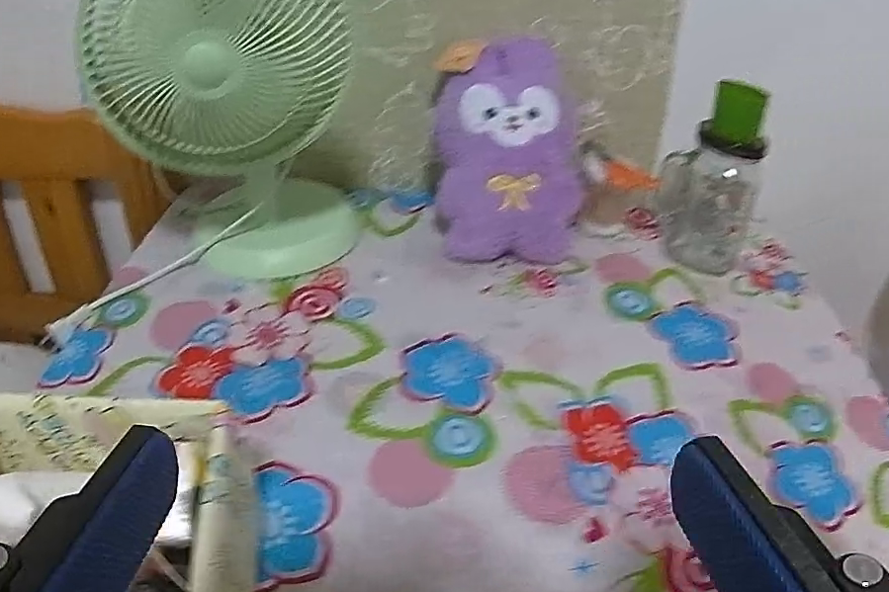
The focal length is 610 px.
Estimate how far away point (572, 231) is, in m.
0.62
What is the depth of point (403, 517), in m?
0.34
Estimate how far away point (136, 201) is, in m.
0.66
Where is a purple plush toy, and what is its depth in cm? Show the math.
Pixel: (509, 191)
Endpoints: (439, 152), (575, 150)
Apparent size = √((575 - 439)² + (152 - 150)²) = 136 px
True size ≈ 12.8 cm
Distance = focal length × true size / apparent size = 610 × 12.8 / 136 = 57.4 cm
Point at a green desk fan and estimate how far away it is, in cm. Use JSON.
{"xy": [213, 22], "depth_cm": 37.5}
